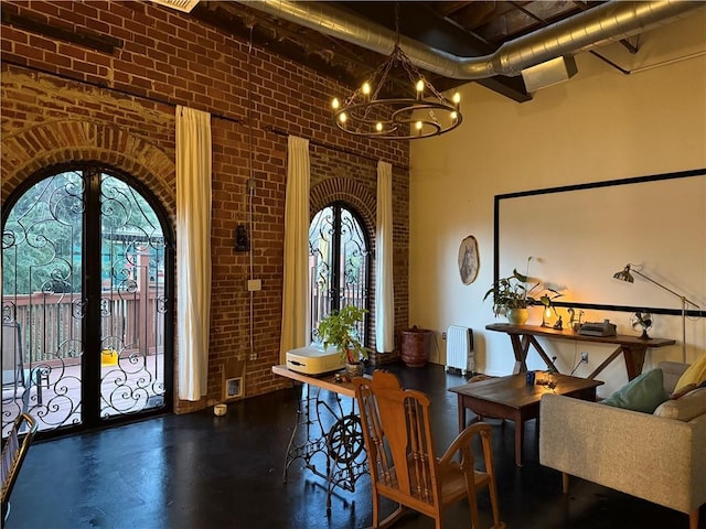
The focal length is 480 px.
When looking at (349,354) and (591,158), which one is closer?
(349,354)

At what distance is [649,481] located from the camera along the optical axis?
2.60m

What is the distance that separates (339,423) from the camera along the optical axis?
322 centimetres

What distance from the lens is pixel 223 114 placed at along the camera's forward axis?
4.95 meters

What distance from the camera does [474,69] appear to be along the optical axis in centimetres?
481

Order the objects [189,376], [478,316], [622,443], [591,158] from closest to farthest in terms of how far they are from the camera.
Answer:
1. [622,443]
2. [189,376]
3. [591,158]
4. [478,316]

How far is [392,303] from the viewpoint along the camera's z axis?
6777mm

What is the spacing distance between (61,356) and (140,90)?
245cm

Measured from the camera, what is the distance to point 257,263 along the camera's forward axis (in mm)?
5277

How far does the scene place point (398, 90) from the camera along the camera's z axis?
6.89m

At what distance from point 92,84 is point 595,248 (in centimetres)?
530

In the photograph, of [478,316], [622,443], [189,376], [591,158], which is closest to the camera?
[622,443]

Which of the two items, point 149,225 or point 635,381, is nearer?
point 635,381

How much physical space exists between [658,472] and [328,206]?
4646 mm

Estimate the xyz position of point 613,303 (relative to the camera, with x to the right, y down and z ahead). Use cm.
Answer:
(285, 43, 521)

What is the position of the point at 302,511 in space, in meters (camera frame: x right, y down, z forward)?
(-0.30, 1.48, 2.86)

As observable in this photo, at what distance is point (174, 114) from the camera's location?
458 centimetres

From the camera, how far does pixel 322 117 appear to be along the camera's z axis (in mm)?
5996

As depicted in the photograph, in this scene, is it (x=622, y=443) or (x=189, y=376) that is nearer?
(x=622, y=443)

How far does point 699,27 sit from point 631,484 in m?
4.54

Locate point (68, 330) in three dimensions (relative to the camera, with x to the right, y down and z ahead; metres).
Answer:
(-2.45, 0.57, 4.13)

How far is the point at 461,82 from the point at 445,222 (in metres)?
1.93

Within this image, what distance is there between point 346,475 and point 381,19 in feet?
12.3
